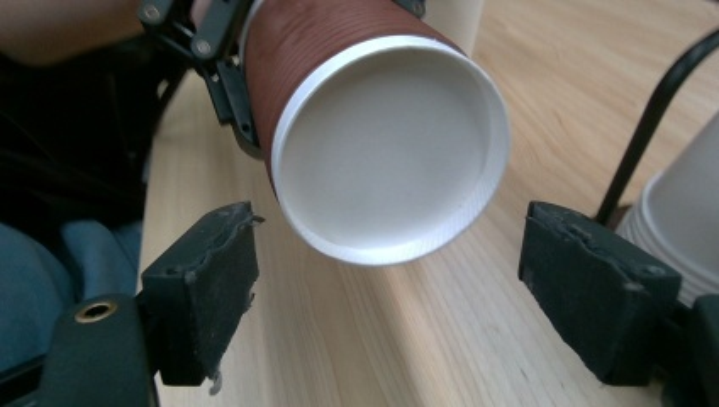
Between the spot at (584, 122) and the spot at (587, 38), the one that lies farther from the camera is the spot at (587, 38).
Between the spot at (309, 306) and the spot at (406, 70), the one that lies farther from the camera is the spot at (309, 306).
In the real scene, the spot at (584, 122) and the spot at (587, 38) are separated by 14.3 centimetres, point to point.
